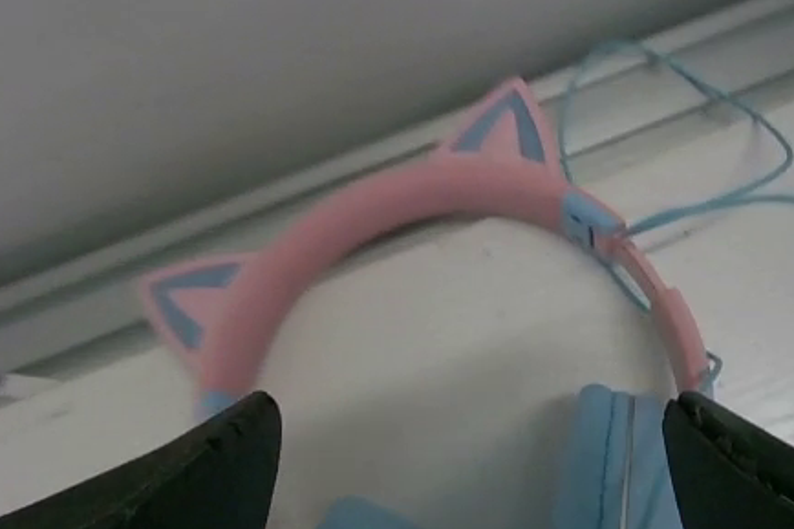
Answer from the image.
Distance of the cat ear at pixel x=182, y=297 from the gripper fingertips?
190 millimeters.
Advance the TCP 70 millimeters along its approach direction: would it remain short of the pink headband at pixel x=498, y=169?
Yes.
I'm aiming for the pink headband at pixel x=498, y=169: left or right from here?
Right.
